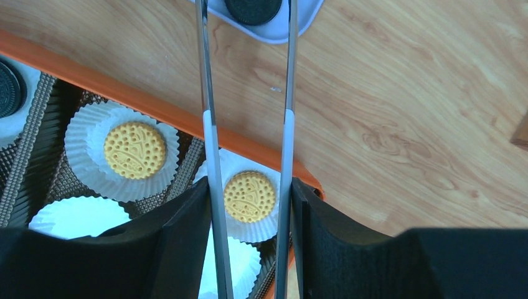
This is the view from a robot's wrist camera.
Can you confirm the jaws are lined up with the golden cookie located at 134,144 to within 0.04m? No
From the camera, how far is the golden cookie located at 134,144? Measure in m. 0.218m
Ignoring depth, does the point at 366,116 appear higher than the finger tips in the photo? Yes
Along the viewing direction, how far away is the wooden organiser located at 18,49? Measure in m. 0.167m
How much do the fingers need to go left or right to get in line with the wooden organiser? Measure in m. Left 0.147m
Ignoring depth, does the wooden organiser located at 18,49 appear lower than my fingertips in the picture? No
